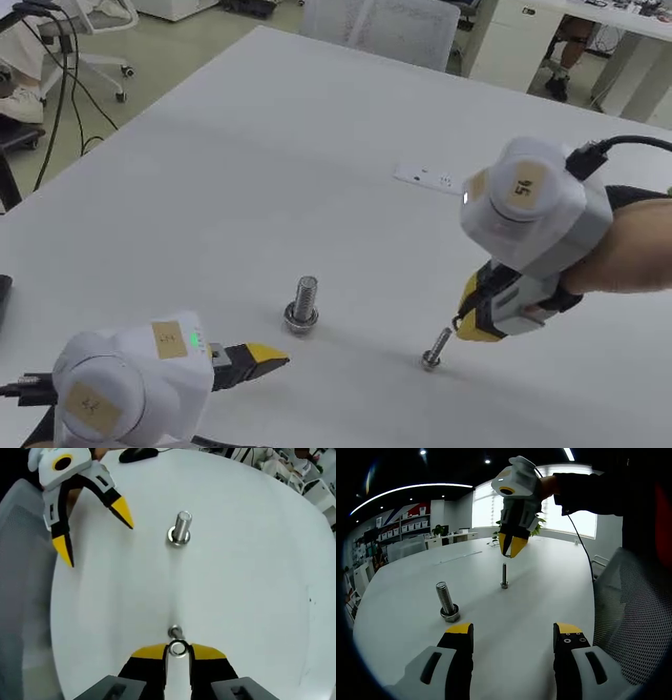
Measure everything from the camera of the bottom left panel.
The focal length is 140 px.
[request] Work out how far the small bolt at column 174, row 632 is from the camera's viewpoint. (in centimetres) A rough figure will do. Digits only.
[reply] 19
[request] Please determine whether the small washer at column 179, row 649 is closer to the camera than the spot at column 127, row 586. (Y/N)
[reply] Y
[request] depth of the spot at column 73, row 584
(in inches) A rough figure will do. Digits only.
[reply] 8
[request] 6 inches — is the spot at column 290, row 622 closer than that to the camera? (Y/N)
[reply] N
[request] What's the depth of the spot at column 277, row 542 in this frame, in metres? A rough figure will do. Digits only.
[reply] 0.26
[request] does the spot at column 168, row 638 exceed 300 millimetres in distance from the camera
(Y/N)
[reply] N
